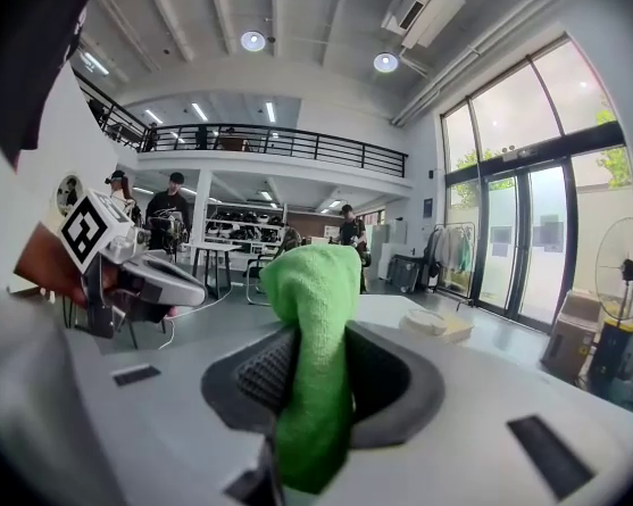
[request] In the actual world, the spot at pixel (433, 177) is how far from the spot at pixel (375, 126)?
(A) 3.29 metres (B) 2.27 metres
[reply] (B)
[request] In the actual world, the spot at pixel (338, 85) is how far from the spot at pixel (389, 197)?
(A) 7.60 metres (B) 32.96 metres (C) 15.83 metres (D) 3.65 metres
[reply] (D)
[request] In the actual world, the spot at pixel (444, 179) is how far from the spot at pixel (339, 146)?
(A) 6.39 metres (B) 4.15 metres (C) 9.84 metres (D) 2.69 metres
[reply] (D)
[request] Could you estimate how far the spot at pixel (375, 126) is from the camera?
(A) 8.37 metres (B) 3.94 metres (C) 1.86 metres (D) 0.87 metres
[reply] (B)
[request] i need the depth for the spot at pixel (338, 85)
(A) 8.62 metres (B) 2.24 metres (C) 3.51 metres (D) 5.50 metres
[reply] (C)
